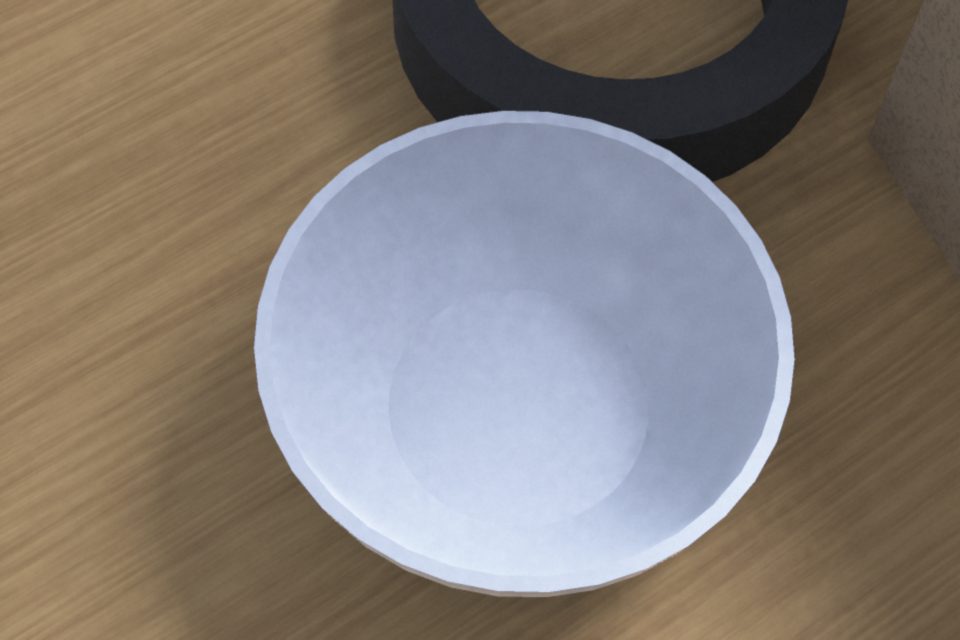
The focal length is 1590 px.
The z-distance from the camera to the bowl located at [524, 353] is 13.7 in.
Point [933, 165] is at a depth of 14.0 in.
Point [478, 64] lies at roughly 14.2 in from the camera.
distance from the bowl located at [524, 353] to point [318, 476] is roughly 2.5 in
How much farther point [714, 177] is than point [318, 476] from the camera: 2.6 in.
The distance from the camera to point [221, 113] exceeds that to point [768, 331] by 2.5 in.
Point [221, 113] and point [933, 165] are 6.5 in apart.
